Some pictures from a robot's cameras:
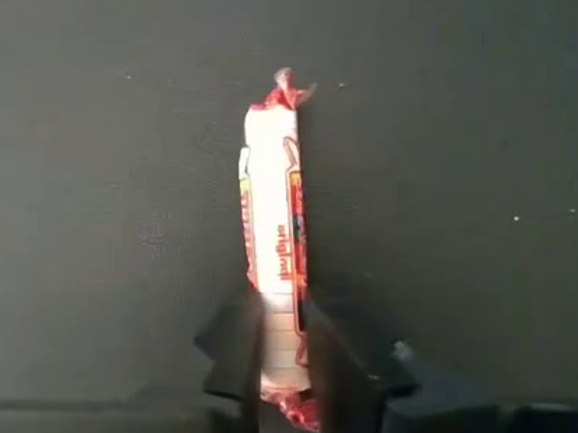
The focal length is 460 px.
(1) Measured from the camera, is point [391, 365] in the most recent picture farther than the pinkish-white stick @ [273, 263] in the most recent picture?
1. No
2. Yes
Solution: 1.
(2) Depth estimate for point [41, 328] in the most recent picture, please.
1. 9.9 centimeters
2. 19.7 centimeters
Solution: 1.
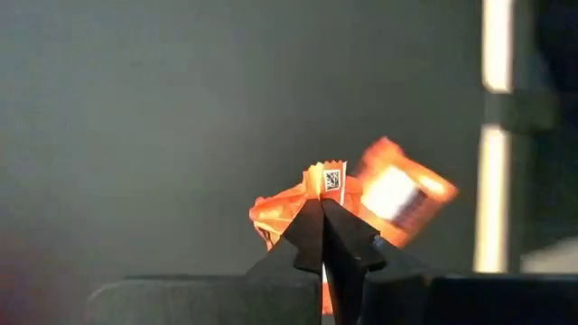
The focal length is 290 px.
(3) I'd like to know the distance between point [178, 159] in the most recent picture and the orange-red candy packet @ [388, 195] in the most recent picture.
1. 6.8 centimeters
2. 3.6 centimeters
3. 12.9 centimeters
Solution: 3.
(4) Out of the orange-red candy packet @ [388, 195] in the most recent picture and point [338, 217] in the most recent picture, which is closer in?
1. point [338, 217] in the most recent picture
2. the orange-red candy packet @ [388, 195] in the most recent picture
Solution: 1.
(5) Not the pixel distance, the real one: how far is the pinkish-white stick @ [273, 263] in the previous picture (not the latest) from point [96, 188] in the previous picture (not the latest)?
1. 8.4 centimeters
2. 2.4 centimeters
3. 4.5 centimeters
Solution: 3.
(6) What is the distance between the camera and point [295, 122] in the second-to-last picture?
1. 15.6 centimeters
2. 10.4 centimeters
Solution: 2.
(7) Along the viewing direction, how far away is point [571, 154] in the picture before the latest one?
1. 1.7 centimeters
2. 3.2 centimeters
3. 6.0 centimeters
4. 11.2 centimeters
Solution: 4.
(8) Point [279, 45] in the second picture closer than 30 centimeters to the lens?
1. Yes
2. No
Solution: 1.
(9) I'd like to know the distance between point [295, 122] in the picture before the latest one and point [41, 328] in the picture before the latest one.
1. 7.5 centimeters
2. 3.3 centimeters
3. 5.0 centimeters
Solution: 1.
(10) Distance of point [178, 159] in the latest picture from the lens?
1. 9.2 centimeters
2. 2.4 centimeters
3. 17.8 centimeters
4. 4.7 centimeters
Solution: 3.
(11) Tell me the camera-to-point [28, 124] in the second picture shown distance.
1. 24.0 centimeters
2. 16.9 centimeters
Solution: 2.
